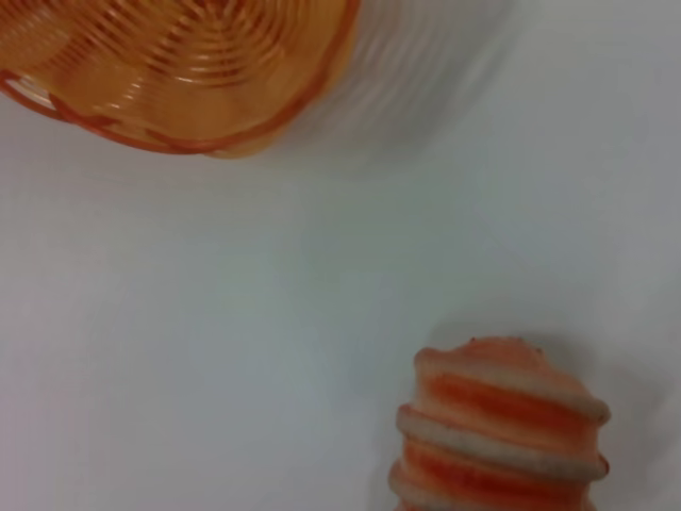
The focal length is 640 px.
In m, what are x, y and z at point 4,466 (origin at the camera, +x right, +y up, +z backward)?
(-0.127, -0.078, -0.242)

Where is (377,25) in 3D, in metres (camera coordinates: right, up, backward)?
(0.010, 0.076, -0.212)

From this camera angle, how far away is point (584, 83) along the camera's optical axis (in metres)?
0.198

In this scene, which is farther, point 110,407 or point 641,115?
point 110,407

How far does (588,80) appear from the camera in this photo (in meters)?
0.197

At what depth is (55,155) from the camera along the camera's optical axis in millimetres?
240

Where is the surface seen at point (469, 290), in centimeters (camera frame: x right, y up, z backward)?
(3.9, -1.1, -20.5)

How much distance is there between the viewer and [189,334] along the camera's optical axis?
226 millimetres

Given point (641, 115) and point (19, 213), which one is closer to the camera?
point (641, 115)

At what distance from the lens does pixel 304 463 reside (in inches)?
8.53

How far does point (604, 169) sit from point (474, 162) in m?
0.039

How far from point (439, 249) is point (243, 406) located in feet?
0.281

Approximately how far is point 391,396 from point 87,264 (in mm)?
118

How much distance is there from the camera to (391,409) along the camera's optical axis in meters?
0.210

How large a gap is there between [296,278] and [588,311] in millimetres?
93

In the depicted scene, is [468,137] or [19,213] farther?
[19,213]

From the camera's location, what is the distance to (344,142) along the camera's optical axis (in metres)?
0.214

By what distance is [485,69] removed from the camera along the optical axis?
0.670ft

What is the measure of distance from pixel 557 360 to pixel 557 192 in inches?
2.04

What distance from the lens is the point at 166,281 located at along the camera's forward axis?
8.95 inches

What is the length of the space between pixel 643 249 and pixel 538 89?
0.058 metres
